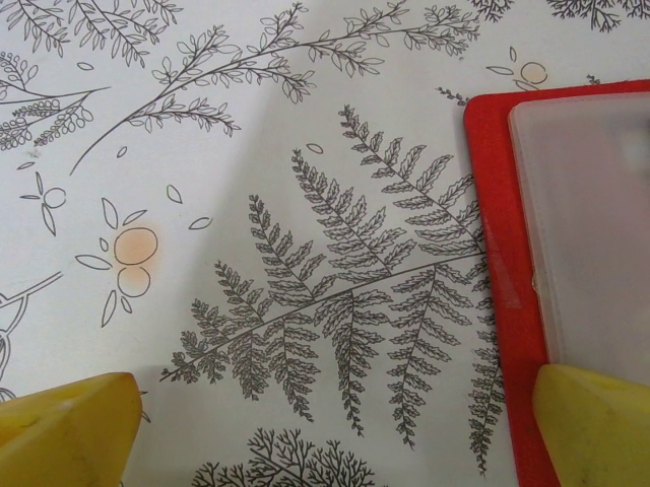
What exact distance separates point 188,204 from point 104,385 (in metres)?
0.052

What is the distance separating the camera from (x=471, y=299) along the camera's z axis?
103 mm

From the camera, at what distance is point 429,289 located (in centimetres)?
10.4

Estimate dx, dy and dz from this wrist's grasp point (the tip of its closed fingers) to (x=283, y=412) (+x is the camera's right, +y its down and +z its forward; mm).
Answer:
(-13, 9, 7)

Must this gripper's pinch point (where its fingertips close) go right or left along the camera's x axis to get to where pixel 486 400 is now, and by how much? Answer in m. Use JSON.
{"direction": "right", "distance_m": 0.038}

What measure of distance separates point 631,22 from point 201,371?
0.522 ft

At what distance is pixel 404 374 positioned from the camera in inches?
3.95

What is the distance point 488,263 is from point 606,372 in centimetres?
3.8

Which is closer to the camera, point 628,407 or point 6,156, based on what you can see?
point 628,407

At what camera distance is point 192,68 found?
0.403 feet

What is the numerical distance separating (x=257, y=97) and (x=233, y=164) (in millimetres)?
22

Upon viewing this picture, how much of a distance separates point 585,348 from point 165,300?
0.109 metres

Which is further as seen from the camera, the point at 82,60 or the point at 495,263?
the point at 82,60

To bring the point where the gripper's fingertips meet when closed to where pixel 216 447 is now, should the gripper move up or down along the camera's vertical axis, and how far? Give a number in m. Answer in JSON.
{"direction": "down", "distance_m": 0.017}

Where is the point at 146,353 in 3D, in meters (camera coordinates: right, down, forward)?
(-0.049, 0.029, 0.105)

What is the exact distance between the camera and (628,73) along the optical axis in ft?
0.373

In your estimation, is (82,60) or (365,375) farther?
(82,60)

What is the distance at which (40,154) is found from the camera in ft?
0.393

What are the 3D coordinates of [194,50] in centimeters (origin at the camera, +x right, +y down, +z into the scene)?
(-4.2, -6.1, 12.4)

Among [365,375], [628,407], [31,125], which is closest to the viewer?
[628,407]

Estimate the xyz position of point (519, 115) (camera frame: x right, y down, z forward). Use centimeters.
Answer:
(5.3, -3.6, 10.8)

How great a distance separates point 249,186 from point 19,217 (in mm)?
69

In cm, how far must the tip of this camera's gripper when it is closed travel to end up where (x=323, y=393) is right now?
0.8

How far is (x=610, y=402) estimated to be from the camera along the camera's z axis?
7.1cm

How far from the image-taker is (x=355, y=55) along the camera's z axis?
0.120 m

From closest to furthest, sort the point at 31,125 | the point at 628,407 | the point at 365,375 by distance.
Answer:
the point at 628,407 < the point at 365,375 < the point at 31,125

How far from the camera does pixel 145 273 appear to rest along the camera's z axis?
0.361ft
